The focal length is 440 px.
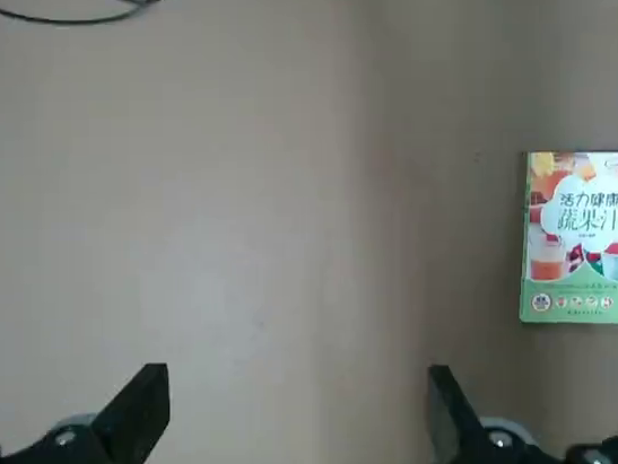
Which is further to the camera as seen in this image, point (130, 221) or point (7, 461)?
point (130, 221)

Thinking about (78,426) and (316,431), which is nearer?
(78,426)

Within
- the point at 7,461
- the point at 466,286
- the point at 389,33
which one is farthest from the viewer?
the point at 466,286

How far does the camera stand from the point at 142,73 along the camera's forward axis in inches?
23.11

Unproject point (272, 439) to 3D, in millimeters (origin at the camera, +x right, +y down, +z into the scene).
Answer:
(-52, 304, 642)

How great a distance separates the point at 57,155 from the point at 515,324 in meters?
0.68

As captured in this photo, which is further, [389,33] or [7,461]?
[389,33]

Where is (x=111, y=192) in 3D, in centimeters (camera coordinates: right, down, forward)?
(-26.9, -5.4, 60.4)

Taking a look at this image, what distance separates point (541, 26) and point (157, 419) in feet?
2.18

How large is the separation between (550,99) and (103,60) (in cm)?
60.8

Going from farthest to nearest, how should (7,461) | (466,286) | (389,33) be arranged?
(466,286), (389,33), (7,461)

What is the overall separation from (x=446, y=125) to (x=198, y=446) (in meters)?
0.58

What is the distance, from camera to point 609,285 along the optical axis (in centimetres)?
60.1

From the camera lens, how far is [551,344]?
627 millimetres

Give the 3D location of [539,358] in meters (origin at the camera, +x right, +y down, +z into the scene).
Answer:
(0.338, 0.186, 0.629)

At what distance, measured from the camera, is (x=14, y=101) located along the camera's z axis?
591mm

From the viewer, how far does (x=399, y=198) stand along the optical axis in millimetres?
604

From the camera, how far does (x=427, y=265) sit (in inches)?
24.18

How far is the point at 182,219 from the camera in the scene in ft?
1.99

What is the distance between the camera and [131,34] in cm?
58.1

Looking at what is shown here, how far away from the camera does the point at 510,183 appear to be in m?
0.60

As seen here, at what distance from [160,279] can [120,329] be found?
93mm

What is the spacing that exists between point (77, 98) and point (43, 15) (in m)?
0.11
